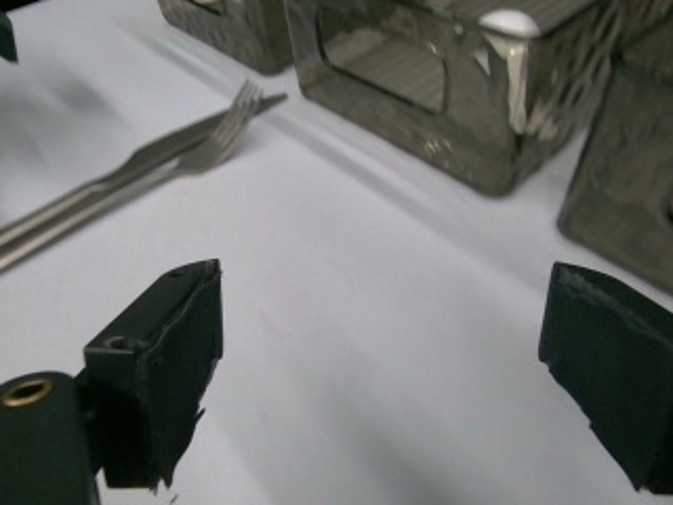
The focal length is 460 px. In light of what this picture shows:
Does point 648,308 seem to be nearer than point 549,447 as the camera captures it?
Yes

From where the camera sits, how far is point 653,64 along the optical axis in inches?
5.50

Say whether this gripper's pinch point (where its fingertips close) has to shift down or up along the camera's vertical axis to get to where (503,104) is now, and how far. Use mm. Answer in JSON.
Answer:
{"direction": "up", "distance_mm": 63}

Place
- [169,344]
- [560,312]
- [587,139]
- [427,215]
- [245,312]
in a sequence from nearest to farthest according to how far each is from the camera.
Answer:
[169,344] < [560,312] < [587,139] < [245,312] < [427,215]

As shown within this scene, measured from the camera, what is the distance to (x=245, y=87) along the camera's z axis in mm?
296

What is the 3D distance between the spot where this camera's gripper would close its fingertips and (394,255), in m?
0.09

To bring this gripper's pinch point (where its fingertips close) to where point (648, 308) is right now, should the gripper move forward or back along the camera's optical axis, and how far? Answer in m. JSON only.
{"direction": "back", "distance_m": 0.038}

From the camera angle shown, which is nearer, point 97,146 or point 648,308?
point 648,308

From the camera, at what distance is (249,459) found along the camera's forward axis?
0.15 meters

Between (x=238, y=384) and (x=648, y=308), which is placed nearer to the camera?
(x=648, y=308)

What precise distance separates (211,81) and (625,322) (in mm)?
301

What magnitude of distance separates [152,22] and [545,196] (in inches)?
13.85

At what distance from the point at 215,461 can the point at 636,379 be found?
0.423 feet

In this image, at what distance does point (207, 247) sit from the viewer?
0.702ft

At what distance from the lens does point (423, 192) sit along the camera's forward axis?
8.65 inches

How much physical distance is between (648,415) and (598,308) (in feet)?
0.06

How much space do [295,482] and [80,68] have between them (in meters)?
0.35

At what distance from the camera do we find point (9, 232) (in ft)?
0.75

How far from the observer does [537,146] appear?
20.3 centimetres

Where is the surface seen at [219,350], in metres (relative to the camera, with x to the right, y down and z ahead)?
(-0.024, 0.020, 0.095)

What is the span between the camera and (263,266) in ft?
0.67

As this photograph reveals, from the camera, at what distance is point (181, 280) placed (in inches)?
3.36

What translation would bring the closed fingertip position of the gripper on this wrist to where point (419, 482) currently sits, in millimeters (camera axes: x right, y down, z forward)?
(17, 65, 28)

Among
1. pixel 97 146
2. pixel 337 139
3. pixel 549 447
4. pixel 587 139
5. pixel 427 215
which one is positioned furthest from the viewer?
pixel 97 146

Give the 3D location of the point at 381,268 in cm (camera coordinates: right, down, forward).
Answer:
(1.9, 0.7, 19.5)

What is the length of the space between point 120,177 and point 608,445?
0.809ft

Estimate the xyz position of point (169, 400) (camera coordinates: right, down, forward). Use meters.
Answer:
(-0.026, 0.023, 0.071)
